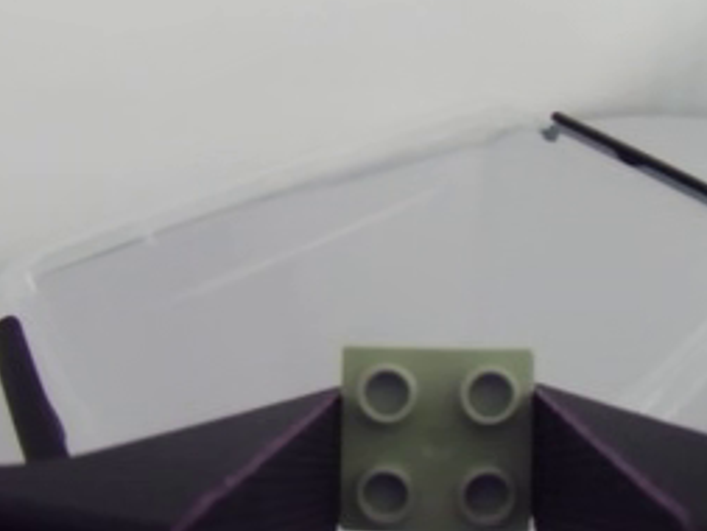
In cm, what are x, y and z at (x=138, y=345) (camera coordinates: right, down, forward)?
(-15.7, 5.8, 43.9)

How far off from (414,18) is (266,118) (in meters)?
0.173

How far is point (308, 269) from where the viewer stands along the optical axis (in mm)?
506

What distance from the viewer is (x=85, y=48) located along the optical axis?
439mm

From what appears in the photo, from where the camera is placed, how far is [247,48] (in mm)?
510

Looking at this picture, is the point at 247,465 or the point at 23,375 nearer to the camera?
the point at 247,465

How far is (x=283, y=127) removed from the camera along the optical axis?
570 mm

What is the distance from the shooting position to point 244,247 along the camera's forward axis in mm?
533

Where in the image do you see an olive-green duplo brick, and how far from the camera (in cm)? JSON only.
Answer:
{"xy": [440, 442], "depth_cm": 9.7}

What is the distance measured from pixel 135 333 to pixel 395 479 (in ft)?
1.276

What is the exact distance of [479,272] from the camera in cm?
50.2

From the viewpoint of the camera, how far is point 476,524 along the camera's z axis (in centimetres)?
9.3

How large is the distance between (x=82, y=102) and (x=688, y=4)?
2.615 ft

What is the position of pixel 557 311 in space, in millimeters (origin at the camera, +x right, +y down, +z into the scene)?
(152, 36, 458)

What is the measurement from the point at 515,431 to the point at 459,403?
1.0 centimetres

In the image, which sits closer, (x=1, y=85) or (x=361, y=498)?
(x=361, y=498)

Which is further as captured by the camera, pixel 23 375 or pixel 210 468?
pixel 23 375

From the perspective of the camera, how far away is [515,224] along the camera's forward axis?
554 millimetres
